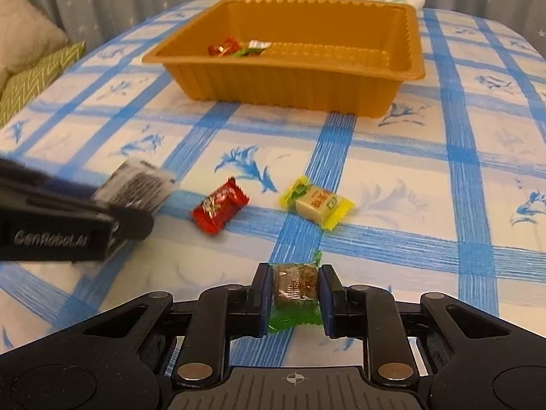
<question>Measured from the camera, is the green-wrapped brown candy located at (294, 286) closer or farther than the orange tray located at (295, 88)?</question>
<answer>closer</answer>
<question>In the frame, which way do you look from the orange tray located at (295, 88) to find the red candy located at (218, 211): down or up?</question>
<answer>down</answer>
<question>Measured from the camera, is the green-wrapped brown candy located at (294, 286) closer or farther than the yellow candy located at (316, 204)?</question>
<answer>closer</answer>
